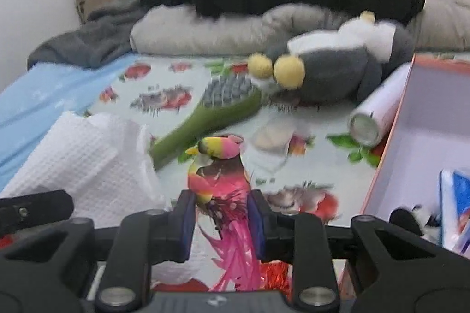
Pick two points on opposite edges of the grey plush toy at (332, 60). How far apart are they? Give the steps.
Physical size ≈ 12.4 cm
Opposite edges: (322, 30), (346, 99)
Size in pixels = √((346 - 322)² + (99 - 30)²) = 73 px
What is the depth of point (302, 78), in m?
0.507
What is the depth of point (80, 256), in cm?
8.1
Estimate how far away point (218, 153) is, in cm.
16.8
